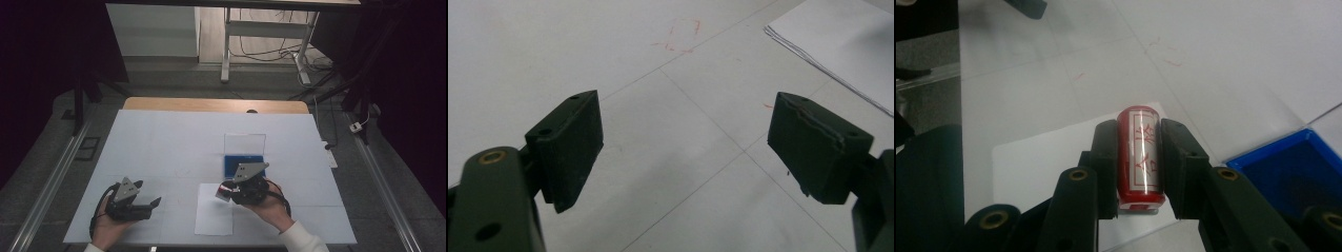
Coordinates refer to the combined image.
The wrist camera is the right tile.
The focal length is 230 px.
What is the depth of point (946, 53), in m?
1.194
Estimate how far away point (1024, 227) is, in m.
0.061
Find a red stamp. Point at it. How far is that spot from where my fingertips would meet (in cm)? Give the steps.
Where the fingertips would meet: at (1136, 138), depth ≈ 11.2 cm
Red stamp: at (1139, 157), depth ≈ 9.1 cm
Ahead = object depth - fingertip depth = 9.1 - 11.2 = -2.1 cm
Right of the fingertips ≈ -0.1 cm
Down from the fingertips ≈ 0.6 cm
Distance = √(ahead² + right² + down²) = √((-2.1)² + (-0.1)² + 0.6²) = 2.2 cm
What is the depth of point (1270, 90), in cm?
23.2
